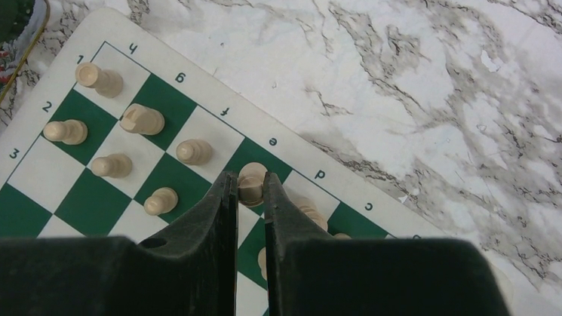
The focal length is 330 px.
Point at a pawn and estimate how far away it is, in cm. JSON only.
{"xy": [93, 78], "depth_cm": 18.2}
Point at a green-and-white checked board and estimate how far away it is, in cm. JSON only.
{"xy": [36, 196], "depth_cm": 21.0}
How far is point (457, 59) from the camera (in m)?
0.216
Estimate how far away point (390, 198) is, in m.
0.211
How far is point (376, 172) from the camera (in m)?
0.213
